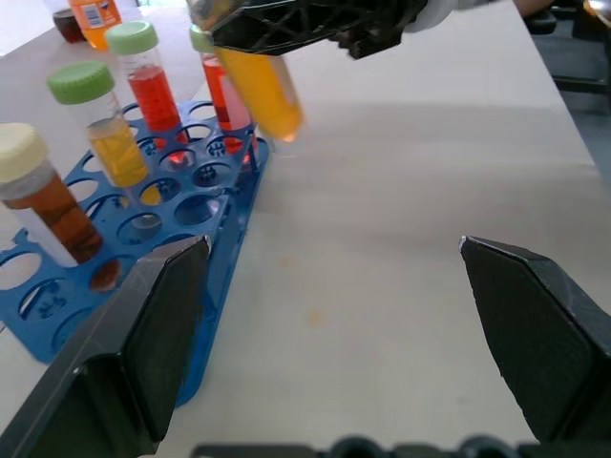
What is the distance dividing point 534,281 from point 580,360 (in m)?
0.02

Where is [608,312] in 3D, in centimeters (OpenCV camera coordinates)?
(16.5, 4.4, 20.3)

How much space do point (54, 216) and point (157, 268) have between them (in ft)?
0.48

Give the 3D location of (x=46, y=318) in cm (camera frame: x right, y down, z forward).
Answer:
(-13.2, 4.5, 19.1)

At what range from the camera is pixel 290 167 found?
0.33m

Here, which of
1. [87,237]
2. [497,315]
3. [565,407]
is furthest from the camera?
[87,237]

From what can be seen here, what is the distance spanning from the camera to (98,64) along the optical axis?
0.21m

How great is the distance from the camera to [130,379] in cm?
6.0

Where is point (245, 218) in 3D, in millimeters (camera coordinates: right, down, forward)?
(-43, -9, 275)

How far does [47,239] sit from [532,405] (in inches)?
8.57

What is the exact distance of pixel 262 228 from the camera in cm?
27.9

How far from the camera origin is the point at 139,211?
23.4 centimetres

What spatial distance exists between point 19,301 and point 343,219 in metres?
0.20

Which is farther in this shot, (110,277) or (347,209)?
(347,209)

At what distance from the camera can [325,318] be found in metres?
0.22

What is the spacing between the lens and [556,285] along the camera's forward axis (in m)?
0.07

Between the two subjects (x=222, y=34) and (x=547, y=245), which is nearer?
(x=222, y=34)

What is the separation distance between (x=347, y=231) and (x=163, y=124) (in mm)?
170

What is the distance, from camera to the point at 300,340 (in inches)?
8.34

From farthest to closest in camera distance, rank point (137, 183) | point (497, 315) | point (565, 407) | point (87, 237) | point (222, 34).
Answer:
1. point (137, 183)
2. point (87, 237)
3. point (222, 34)
4. point (497, 315)
5. point (565, 407)

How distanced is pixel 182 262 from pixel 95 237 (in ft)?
0.51

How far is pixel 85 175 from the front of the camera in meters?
0.27
